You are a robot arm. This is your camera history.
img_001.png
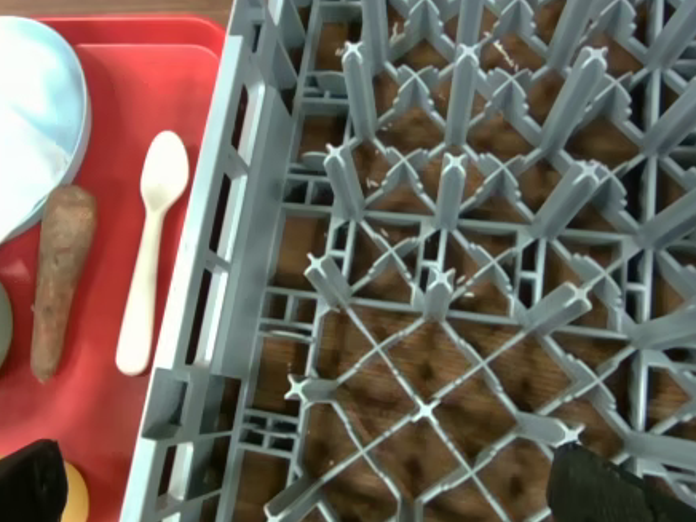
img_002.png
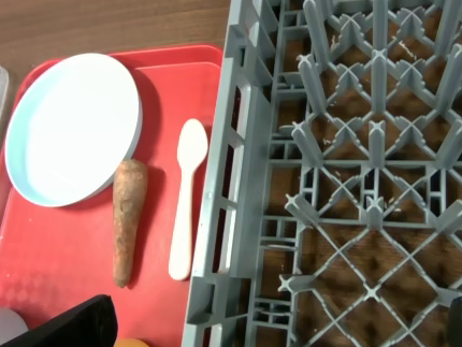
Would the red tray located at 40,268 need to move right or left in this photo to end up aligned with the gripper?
right

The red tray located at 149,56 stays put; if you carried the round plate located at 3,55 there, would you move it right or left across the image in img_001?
right

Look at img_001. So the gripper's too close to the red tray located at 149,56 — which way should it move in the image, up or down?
down

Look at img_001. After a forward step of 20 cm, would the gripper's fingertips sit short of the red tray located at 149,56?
yes

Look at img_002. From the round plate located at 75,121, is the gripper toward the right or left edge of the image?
right

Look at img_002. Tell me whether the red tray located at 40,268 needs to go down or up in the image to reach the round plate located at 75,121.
up

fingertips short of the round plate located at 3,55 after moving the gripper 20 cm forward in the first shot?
yes

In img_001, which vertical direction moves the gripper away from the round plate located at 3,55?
down

